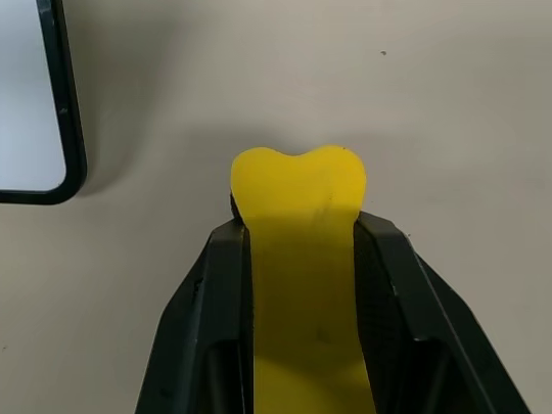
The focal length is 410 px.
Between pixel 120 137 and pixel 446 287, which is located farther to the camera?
pixel 120 137

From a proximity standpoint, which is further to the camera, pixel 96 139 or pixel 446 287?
pixel 96 139

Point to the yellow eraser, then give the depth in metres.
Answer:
(300, 255), 0.090 metres

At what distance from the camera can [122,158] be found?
4.25 inches

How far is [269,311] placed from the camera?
8.9 cm

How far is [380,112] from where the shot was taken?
0.110 m

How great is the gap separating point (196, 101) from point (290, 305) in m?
0.058

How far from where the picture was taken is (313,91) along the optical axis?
108 millimetres

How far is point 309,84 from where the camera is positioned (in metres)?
0.108

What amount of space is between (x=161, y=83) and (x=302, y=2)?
43 mm

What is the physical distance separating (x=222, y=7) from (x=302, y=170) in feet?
0.160

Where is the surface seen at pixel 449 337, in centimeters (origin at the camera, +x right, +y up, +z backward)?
(2.7, -2.0, -6.3)

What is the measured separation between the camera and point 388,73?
0.108 meters

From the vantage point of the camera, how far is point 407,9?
0.341 ft

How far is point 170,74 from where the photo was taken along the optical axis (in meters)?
0.104

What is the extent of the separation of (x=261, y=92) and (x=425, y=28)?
46mm

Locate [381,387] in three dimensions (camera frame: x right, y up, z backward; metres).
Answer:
(0.019, -0.032, -0.073)
